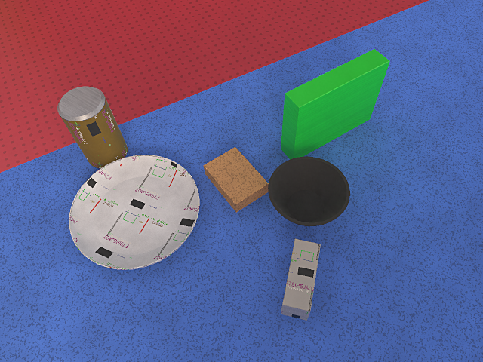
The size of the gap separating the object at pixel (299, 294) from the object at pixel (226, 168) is 9.6 cm.
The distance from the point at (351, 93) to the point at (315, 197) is 15.9 cm.
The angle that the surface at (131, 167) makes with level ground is 27 deg.
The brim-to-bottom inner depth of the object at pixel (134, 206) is 1.9 cm.
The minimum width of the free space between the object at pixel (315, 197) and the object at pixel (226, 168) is 1.5 cm.
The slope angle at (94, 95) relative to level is 0 deg.
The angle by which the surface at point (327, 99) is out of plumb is 0 deg.
